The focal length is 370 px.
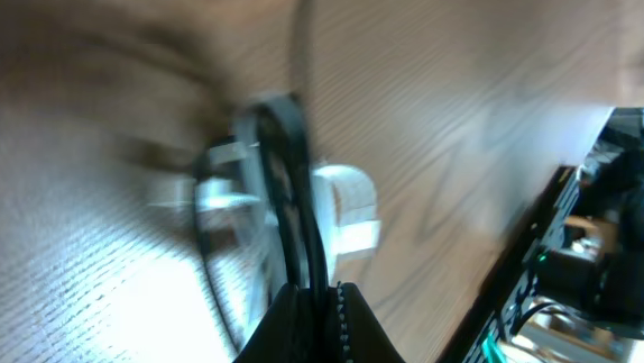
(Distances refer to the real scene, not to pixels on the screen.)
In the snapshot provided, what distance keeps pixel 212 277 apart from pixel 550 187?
0.553 metres

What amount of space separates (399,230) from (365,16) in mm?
175

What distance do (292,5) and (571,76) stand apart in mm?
539

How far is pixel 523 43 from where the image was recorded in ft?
1.405

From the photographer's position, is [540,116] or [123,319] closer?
[123,319]

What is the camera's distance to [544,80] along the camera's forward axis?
487 millimetres

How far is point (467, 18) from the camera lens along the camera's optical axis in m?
0.339

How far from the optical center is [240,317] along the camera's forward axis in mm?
221

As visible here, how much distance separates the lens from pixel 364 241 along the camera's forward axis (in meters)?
0.286

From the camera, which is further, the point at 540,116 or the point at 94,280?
the point at 540,116

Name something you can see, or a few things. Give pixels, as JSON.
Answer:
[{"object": "white cable", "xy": [345, 201]}]

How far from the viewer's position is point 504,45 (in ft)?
1.302

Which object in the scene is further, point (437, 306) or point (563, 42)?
point (563, 42)

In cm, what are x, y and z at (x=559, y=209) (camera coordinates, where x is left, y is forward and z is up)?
(-35.2, 53.9, -4.2)

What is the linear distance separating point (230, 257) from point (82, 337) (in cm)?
7.7

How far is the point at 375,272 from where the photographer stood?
11.92 inches

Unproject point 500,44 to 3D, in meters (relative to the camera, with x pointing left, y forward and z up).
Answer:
(-0.194, 0.390, 0.148)

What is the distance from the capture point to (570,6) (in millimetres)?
515
